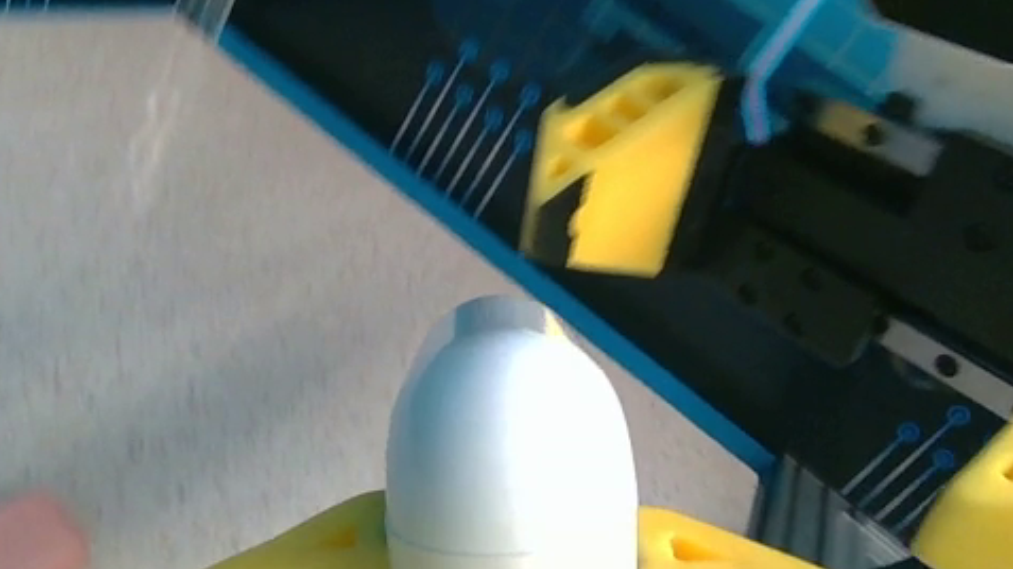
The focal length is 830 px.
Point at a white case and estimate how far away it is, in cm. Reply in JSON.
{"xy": [512, 463], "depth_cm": 6.2}
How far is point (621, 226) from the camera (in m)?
0.20
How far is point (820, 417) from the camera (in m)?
0.73
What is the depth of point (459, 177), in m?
0.81
